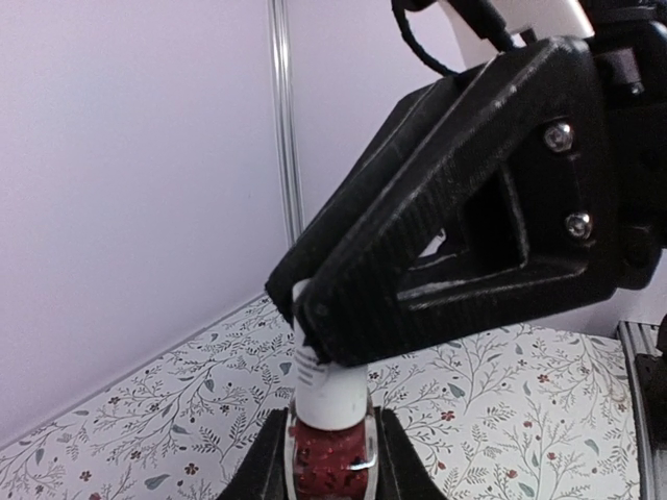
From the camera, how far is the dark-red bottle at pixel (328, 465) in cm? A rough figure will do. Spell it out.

Seven centimetres.

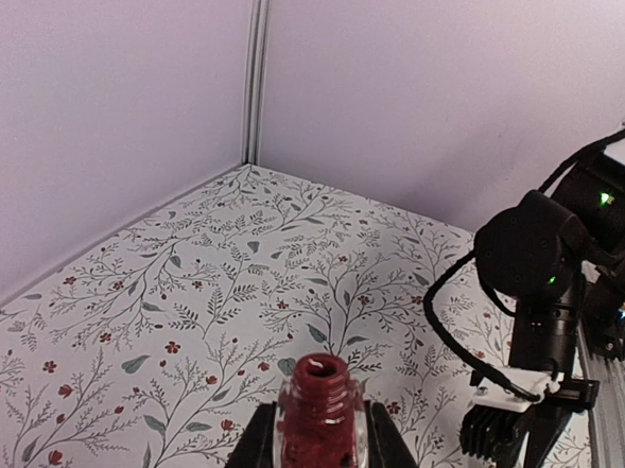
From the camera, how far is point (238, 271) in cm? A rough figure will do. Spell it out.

Forty-eight centimetres.

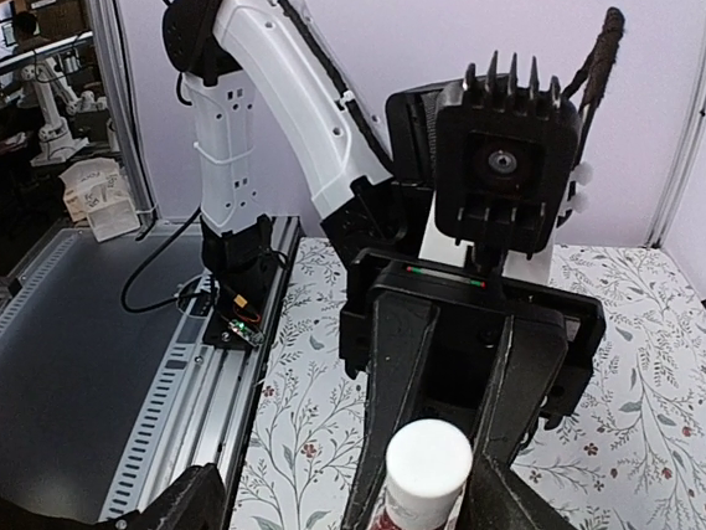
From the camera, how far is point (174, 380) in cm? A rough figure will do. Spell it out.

Forty-eight centimetres.

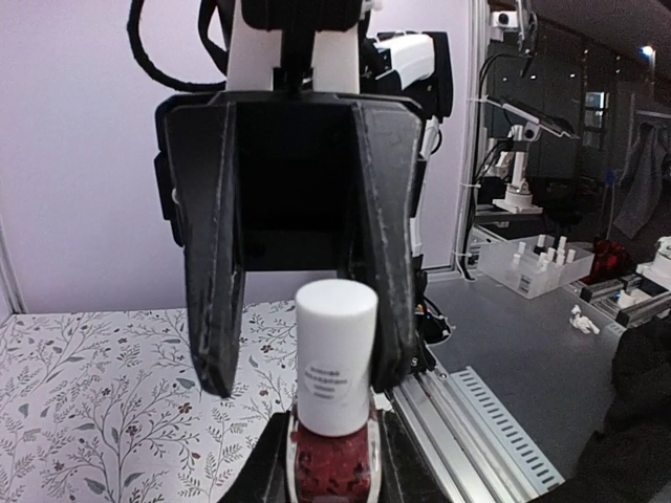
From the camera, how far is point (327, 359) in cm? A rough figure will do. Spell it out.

Six centimetres.

